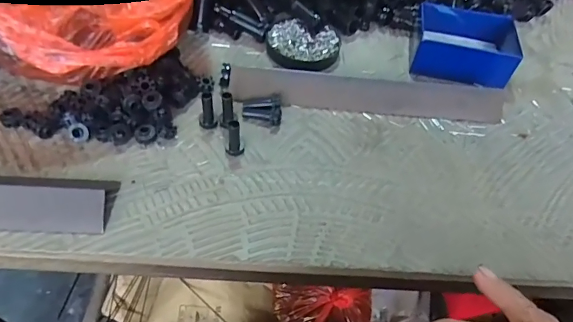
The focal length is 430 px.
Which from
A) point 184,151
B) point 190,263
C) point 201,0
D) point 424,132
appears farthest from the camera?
point 201,0

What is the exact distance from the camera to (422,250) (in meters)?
0.351

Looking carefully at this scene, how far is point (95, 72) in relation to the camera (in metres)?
0.411

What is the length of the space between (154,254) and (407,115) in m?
0.288

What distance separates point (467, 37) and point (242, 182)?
0.334 meters

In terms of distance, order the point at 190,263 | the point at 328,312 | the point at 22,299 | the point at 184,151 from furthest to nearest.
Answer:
1. the point at 22,299
2. the point at 328,312
3. the point at 184,151
4. the point at 190,263

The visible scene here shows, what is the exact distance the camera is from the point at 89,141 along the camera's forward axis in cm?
39.3

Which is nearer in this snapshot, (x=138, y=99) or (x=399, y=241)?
(x=399, y=241)

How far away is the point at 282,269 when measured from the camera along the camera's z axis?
0.334 meters

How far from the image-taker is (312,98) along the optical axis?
1.473 feet

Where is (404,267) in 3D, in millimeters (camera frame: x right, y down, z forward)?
(93, 85, 340)

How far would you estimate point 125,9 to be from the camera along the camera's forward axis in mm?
375

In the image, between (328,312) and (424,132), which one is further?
(328,312)

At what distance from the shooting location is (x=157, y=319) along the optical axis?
982mm

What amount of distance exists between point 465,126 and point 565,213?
4.81 inches

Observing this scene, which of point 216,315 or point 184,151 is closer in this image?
point 184,151

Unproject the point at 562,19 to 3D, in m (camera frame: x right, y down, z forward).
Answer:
(0.391, -0.200, 0.605)

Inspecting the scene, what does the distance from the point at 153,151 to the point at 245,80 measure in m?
0.118

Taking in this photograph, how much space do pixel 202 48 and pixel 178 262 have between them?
0.267 metres

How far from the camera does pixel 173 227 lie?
1.133 feet

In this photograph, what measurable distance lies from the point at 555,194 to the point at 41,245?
446 millimetres

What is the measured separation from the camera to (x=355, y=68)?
1.643 feet

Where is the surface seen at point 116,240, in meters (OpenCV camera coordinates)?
(-0.133, 0.063, 0.336)
